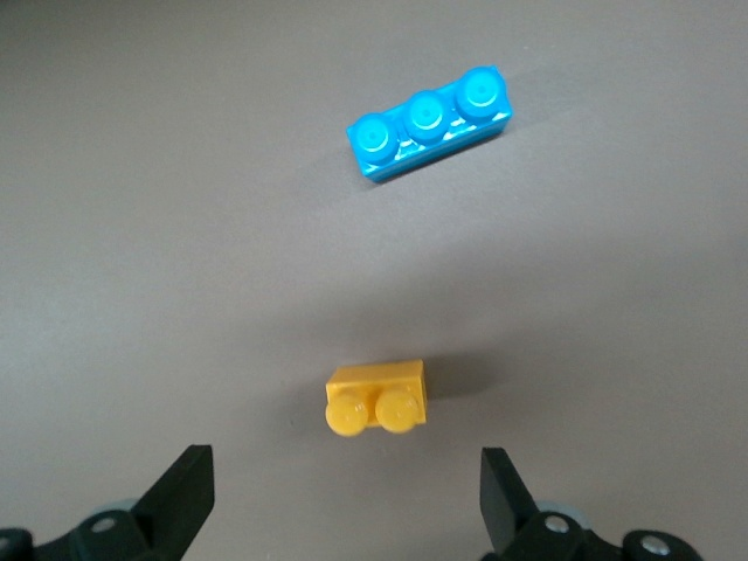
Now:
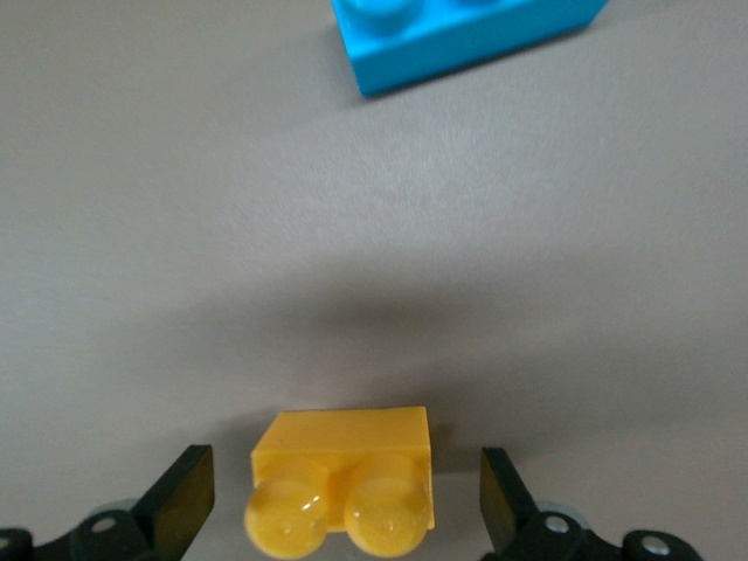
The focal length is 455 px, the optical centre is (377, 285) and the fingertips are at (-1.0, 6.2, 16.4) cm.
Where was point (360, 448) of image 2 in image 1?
[383, 380]
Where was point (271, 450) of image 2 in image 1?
[336, 383]
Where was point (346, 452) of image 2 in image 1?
[376, 383]
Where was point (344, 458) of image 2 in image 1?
[374, 386]
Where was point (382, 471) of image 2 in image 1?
[394, 390]
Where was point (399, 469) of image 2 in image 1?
[403, 389]
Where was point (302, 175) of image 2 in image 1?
[341, 230]
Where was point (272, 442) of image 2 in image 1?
[336, 379]
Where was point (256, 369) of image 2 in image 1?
[323, 342]
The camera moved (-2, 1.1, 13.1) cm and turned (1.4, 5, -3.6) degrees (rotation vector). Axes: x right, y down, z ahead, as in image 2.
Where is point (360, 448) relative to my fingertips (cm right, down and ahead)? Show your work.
Same point in image 1: (383, 380)
Lens distortion: small
With the camera's turn undone = (383, 380) rotated by (-1.4, -5, 3.6) degrees = (337, 391)
Shift in y = 391 − 448 = -57 px
Pixels from centre = 391 − 285 = 106 px
Depth = (focal length × move down − pixels from centre × move ahead) ÷ shift = (455 × 1.1 − 106 × 13.1) ÷ (-57) = (500.5 − 1388.6) ÷ (-57) = -888.1 ÷ (-57) = 15.6 cm
Right of the camera = (x − centre x) × depth ÷ focal length = (360 − 377) × 15.6 ÷ 455 = -0.6 cm
Down from the camera = (y − centre y) × depth ÷ focal length = (448 − 285) × 15.6 ÷ 455 = 5.6 cm
From the fingertips = (right, down, depth) − fingertips = (-0.6, 5.6, 15.6) − (-1.0, 6.2, 16.4) = (0.4, -0.6, -0.8) cm
Would the fingertips close on that exact spot? yes
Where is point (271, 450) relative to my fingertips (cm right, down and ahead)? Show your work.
Same point in image 1: (336, 383)
Lens distortion: small
With the camera's turn undone = (336, 383) rotated by (-1.4, -5, 3.6) degrees = (289, 392)
Shift in y = 392 − 450 = -58 px
Pixels from centre = 392 − 285 = 107 px
Depth = (focal length × move down − pixels from centre × move ahead) ÷ shift = (455 × 1.1 − 107 × 13.1) ÷ (-58) = (500.5 − 1401.7) ÷ (-58) = -901.2 ÷ (-58) = 15.5 cm
Right of the camera = (x − centre x) × depth ÷ focal length = (271 − 377) × 15.5 ÷ 455 = -3.6 cm
Down from the camera = (y − centre y) × depth ÷ focal length = (450 − 285) × 15.5 ÷ 455 = 5.6 cm
From the fingertips = (right, down, depth) − fingertips = (-3.6, 5.6, 15.5) − (-1.0, 6.2, 16.4) = (-2.6, -0.6, -0.9) cm
Would the fingertips close on that exact spot? maybe
